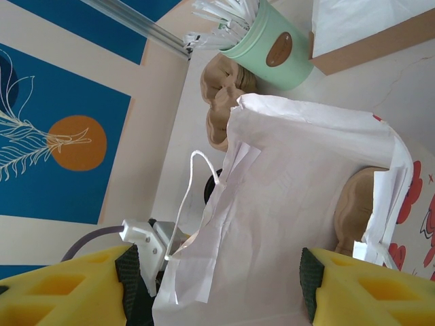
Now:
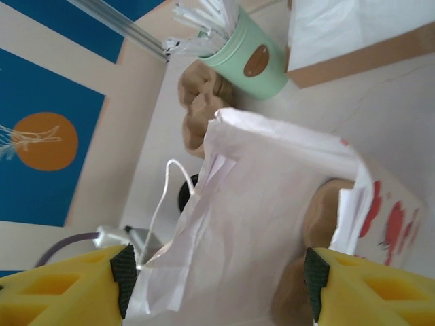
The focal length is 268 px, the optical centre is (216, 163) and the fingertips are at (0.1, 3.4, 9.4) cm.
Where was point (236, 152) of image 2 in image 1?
[261, 140]
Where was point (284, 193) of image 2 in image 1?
[313, 183]
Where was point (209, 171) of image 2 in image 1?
[233, 160]
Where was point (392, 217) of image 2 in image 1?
[434, 203]
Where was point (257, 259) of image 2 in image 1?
[286, 250]
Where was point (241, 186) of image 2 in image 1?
[267, 176]
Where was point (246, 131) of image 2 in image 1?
[270, 116]
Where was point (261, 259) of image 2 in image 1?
[290, 250]
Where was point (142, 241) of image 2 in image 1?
[166, 234]
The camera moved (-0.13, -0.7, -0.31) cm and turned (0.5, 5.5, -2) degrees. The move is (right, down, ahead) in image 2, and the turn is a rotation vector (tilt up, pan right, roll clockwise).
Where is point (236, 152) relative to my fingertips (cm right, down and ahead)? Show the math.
In image 1: (261, 140)
Lens distortion: small
Corrected for the turn = (261, 140) rotated by (-0.5, -5.5, 2) degrees = (236, 144)
Disparity in y = 144 − 152 = -8 px, too small to triangulate
Depth ≈ 24.0 cm
Right of the camera = (x − centre x) × depth ÷ focal length = (236 − 216) × 24.0 ÷ 268 = 1.8 cm
Down from the camera = (y − centre y) × depth ÷ focal length = (152 − 163) × 24.0 ÷ 268 = -1.0 cm
From the fingertips = (right, down, depth) − fingertips = (1.8, -1.0, 24.0) − (0.1, 3.4, 9.4) = (1.7, -4.4, 14.6) cm
Between the fingers? no
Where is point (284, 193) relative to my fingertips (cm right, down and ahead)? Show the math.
In image 1: (313, 183)
Lens distortion: small
Corrected for the turn = (313, 183) rotated by (-0.5, -5.5, 2) degrees = (284, 188)
Disparity in y = 188 − 193 = -5 px, too small to triangulate
Depth ≈ 32.2 cm
Right of the camera = (x − centre x) × depth ÷ focal length = (284 − 216) × 32.2 ÷ 268 = 8.2 cm
Down from the camera = (y − centre y) × depth ÷ focal length = (193 − 163) × 32.2 ÷ 268 = 3.6 cm
From the fingertips = (right, down, depth) − fingertips = (8.2, 3.6, 32.2) − (0.1, 3.4, 9.4) = (8.1, 0.2, 22.8) cm
Between the fingers? no
